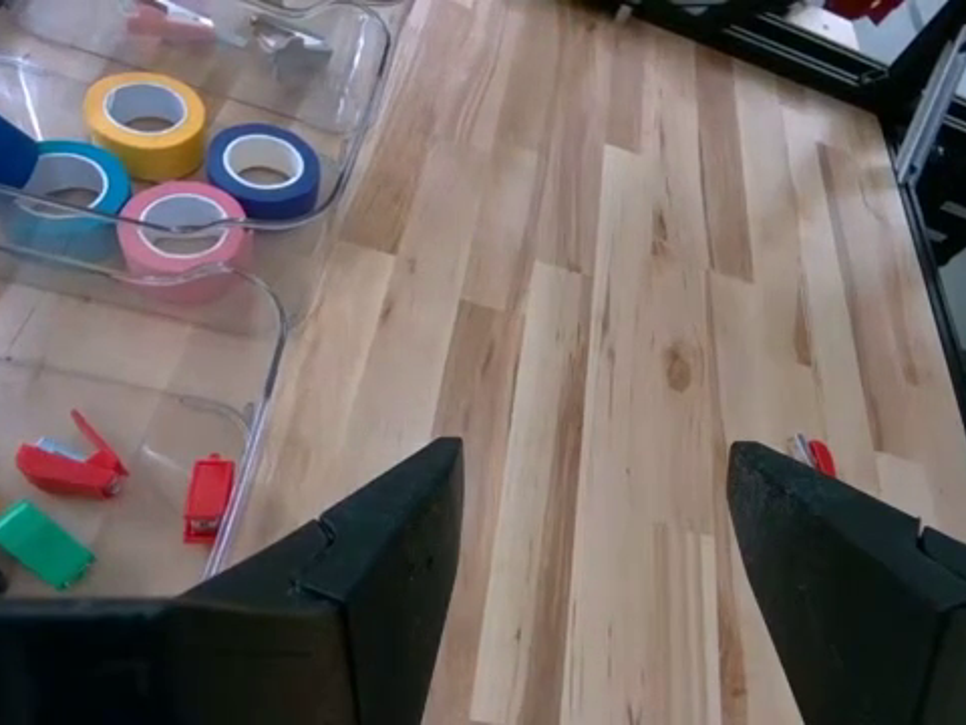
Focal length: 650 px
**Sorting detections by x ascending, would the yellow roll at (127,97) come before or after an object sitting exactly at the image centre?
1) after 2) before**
2)

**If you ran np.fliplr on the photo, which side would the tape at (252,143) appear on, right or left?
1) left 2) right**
2)

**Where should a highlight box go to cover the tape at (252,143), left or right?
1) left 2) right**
1)

